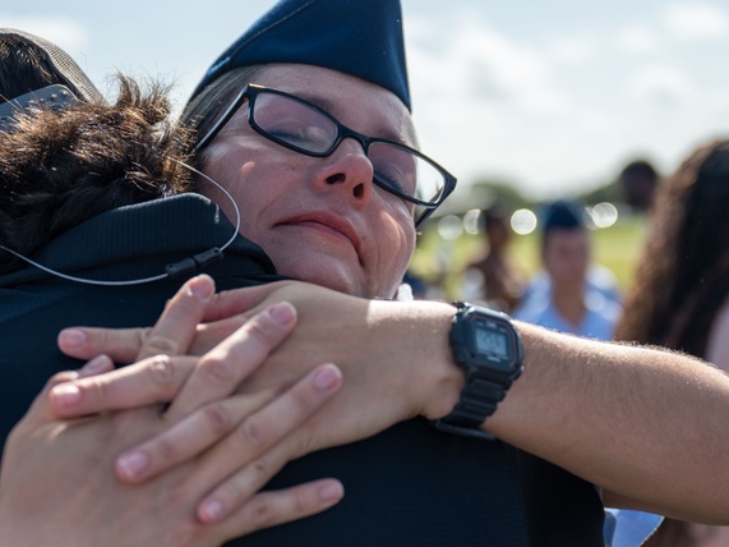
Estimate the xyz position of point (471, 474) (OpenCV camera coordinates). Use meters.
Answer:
(0.16, 0.30, 1.48)

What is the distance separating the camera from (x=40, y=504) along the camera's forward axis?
49.5 inches

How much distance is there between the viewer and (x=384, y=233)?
2.24 meters

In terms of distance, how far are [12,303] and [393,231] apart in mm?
1033

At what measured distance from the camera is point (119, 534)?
1.27 m

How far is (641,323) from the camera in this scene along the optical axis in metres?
3.97

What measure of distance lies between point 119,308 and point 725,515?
3.63ft

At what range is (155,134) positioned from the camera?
5.82ft

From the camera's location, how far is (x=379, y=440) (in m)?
1.45

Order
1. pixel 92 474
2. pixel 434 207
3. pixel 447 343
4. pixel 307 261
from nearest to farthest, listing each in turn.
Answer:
pixel 92 474 < pixel 447 343 < pixel 307 261 < pixel 434 207

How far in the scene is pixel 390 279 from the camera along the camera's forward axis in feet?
7.65

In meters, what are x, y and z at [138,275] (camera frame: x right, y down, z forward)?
(-0.33, 0.00, 1.46)

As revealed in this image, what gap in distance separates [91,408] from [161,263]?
0.93 ft

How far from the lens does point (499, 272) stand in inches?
438

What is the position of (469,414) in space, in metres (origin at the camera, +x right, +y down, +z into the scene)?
(0.15, 0.21, 1.47)

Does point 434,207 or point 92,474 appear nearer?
point 92,474

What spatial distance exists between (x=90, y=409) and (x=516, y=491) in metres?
0.66

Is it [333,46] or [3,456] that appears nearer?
[3,456]

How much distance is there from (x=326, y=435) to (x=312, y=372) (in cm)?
9

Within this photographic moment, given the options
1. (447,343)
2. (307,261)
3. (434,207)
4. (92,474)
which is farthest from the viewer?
(434,207)

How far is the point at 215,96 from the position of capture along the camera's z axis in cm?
255

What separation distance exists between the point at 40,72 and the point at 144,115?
10.1 inches

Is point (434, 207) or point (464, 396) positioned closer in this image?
point (464, 396)
